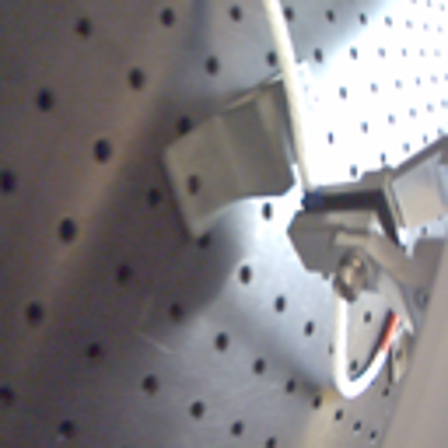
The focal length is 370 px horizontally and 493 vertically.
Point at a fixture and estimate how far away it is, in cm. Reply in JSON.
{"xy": [229, 148], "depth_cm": 14.9}
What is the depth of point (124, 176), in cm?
12.9
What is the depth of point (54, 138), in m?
0.114
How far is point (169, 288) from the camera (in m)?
0.141
